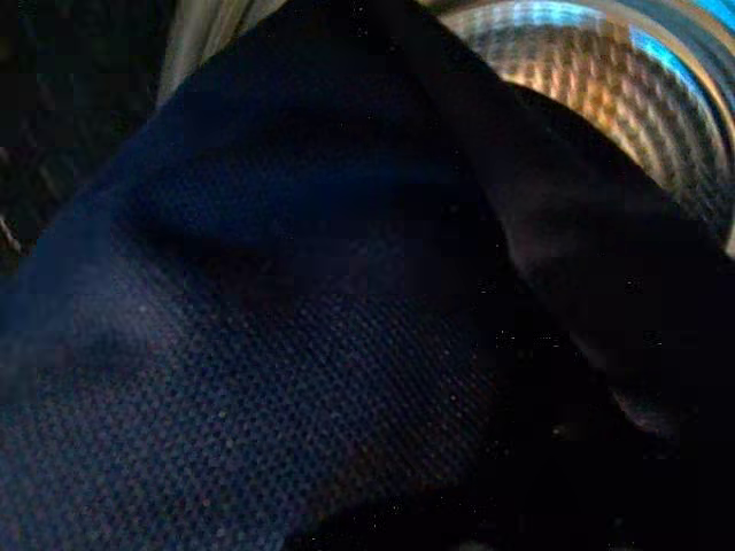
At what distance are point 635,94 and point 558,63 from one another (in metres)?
0.062

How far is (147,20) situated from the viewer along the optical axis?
32.5cm

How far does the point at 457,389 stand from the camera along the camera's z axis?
0.210 ft

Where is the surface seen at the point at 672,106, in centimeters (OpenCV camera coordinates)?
(22.1, -11.9, 33.6)

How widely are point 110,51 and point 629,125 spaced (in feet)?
1.241

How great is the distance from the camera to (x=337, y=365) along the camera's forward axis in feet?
0.196

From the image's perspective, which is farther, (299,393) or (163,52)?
(163,52)

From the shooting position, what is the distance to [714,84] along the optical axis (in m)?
0.320

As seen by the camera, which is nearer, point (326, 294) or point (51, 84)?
point (326, 294)

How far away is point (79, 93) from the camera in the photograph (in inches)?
11.99

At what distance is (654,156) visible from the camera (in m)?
0.350

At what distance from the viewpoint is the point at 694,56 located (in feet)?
1.055

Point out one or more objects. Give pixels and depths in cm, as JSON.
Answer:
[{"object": "navy garment", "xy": [230, 343], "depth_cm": 5.9}]

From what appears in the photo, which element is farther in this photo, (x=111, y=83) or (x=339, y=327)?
(x=111, y=83)

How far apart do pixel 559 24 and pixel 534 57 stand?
0.092ft

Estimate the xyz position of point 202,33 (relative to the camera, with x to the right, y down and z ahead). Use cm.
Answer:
(-12.0, -17.2, 33.6)

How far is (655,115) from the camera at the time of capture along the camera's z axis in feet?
1.124
